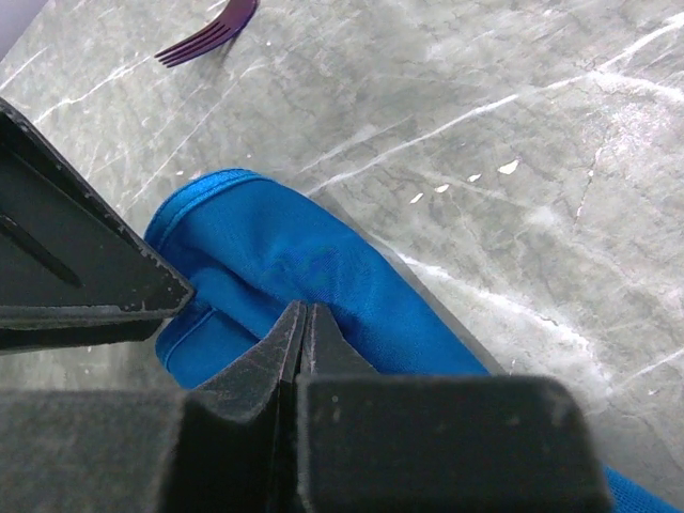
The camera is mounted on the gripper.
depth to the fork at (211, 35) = 9.3 in
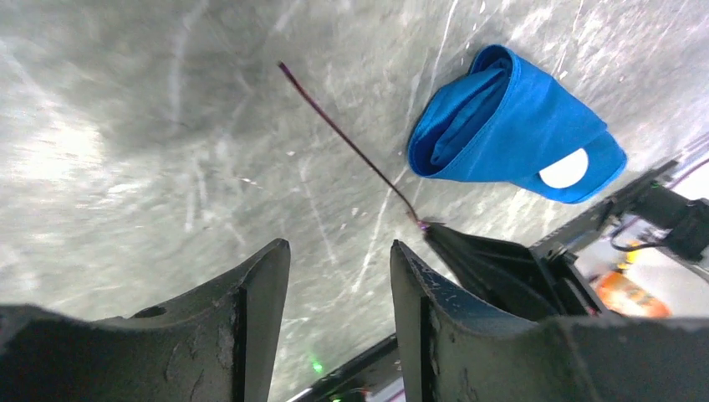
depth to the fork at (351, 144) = 8.3 in
